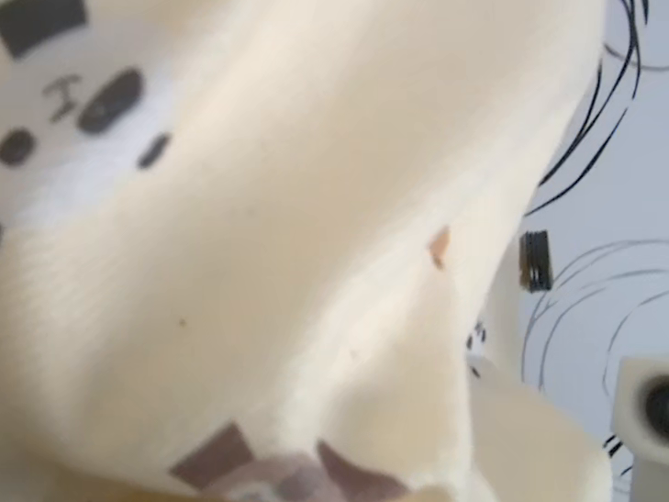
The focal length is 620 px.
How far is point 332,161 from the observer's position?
75 mm

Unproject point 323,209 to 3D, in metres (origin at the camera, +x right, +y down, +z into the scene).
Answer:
(-0.002, -0.004, 0.073)

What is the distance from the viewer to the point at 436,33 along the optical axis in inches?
3.26

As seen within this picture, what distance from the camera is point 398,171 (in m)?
0.076

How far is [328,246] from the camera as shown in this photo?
0.237 feet

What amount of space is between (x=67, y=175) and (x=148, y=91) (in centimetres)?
1.1

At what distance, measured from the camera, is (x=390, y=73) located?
0.079 m

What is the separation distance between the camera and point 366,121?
0.253 ft

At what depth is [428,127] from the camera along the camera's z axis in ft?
0.260

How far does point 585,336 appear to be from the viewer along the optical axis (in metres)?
0.635

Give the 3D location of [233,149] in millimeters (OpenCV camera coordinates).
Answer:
(-11, -10, 67)

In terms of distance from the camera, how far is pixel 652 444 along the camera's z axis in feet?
0.736

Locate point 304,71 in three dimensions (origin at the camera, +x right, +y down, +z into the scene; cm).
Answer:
(-0.4, -1.8, 7.2)
